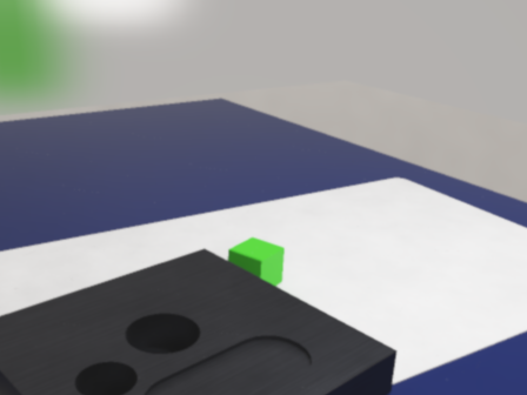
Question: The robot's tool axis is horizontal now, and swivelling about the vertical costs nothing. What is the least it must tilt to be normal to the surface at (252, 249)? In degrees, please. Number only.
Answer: 89

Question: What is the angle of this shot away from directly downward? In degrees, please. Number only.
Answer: 70

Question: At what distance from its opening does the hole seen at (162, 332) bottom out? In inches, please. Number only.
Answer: 1.0

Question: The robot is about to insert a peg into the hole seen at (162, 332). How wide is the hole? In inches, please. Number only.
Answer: 2.0

